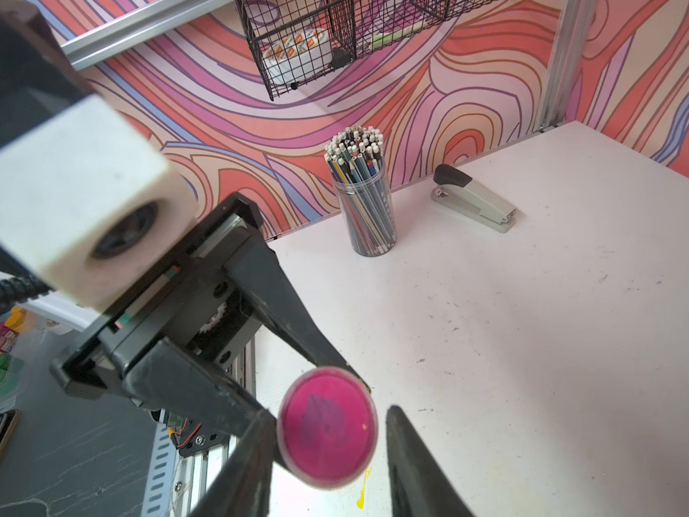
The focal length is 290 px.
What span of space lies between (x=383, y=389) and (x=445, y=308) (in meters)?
0.139

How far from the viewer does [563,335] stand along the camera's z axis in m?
0.366

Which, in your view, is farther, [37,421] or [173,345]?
[37,421]

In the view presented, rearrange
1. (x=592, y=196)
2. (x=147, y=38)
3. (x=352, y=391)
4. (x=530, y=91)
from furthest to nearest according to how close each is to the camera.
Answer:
(x=530, y=91)
(x=592, y=196)
(x=147, y=38)
(x=352, y=391)

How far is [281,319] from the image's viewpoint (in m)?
0.126

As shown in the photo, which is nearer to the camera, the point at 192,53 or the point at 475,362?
the point at 475,362

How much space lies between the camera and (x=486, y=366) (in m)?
0.364

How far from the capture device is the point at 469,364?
37.0cm

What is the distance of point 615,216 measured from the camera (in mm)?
452

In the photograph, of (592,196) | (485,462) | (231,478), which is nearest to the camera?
(231,478)

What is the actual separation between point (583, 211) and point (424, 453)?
544mm

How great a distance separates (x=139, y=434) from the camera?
1.348 feet

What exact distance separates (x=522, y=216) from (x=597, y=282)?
0.140 meters

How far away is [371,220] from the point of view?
46.6cm

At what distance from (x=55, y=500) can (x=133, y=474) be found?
11.8cm

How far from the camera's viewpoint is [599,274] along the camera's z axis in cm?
40.3

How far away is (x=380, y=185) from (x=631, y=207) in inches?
14.96

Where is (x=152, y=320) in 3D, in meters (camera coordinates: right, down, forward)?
(-0.077, 0.023, 0.113)

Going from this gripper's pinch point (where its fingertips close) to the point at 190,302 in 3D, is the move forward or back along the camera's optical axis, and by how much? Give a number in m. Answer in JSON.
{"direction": "forward", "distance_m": 0.025}

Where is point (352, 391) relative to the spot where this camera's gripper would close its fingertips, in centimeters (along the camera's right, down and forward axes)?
(0.6, -0.8, 0.4)

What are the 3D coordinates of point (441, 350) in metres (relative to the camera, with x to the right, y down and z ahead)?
(0.127, 0.113, 0.389)

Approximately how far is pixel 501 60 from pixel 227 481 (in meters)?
0.714

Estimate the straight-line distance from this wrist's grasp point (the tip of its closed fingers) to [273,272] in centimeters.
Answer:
6.5

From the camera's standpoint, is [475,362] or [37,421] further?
[37,421]

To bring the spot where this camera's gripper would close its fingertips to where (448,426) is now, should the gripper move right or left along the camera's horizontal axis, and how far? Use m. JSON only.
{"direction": "right", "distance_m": 0.121}

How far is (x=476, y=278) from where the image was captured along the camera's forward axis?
0.442 m

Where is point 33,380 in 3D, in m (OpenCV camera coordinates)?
(-0.593, 0.217, 0.522)
